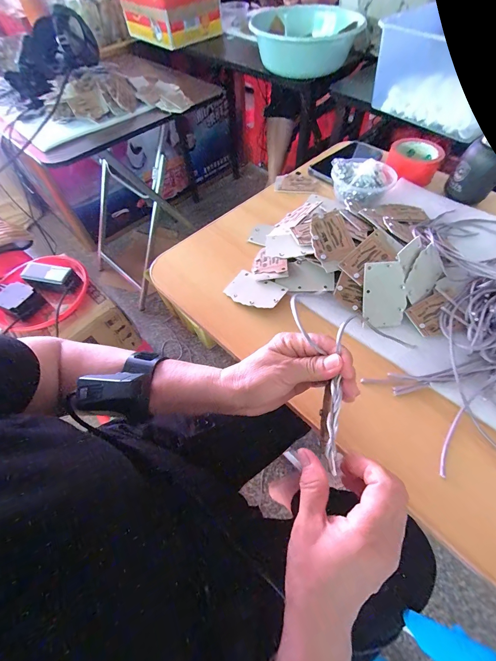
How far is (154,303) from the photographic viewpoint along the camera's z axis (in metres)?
1.311

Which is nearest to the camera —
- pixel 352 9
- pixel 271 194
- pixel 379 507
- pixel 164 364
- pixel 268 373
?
pixel 379 507

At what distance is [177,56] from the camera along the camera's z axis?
1.081 meters

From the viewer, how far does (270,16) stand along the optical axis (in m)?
0.879

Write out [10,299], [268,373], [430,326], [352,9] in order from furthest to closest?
[352,9] > [10,299] > [430,326] > [268,373]

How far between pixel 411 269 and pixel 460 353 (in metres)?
0.122

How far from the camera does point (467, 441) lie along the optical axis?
308mm

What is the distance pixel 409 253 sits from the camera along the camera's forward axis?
37.8 centimetres

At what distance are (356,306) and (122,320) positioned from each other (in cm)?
61.6

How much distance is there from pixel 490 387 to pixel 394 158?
476 millimetres

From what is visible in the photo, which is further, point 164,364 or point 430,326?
point 430,326

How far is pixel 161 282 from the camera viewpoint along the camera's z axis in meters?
0.501

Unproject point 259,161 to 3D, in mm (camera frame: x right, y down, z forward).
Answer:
(75, -1100, 1839)

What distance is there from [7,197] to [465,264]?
78.34 inches

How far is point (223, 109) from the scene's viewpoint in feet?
4.747

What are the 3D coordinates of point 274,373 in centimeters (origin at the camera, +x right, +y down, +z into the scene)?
(2.4, 3.9, 25.7)

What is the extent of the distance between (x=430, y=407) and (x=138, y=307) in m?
1.240

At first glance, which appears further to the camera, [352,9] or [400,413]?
[352,9]

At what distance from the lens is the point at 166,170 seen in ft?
5.033

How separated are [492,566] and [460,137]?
756 mm

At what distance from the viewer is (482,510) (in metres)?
0.280

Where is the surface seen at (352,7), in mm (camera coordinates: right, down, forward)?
(303, -939, 821)

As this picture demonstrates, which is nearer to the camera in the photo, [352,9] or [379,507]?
[379,507]
